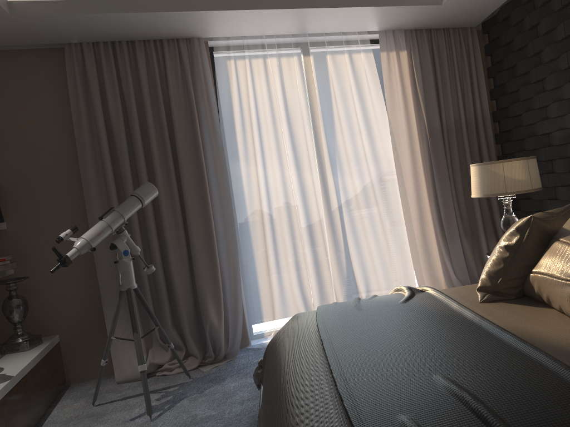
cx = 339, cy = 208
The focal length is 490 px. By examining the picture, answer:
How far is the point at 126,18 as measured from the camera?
326 centimetres

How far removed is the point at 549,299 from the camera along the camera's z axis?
1.89 m

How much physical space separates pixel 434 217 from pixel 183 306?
7.23ft

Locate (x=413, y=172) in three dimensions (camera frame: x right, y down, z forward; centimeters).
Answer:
(67, -32, 435)

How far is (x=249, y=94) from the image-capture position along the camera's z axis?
13.1ft

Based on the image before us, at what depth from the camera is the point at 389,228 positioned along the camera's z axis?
14.3 feet

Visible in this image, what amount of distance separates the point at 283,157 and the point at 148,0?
1467 millimetres

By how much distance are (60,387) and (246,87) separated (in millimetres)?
2618

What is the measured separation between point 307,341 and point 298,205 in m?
2.19

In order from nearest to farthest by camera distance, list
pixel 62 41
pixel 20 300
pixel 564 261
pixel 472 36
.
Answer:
pixel 564 261
pixel 20 300
pixel 62 41
pixel 472 36

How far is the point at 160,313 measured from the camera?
12.1 feet

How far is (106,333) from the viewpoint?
147 inches

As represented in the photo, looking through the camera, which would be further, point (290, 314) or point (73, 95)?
point (290, 314)

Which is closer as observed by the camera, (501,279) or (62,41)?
(501,279)

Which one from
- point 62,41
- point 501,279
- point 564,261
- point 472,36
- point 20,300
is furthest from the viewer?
point 472,36

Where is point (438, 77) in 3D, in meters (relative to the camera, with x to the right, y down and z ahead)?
(0.89, -1.18, 4.39)

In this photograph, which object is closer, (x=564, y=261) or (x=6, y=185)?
(x=564, y=261)

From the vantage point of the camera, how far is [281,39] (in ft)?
13.3

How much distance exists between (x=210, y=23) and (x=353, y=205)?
5.95 ft

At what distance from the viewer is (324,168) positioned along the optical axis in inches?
162

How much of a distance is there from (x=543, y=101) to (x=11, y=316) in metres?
4.01

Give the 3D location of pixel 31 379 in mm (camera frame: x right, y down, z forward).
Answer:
(-1880, 1045, 2993)

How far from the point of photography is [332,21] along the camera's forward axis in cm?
386
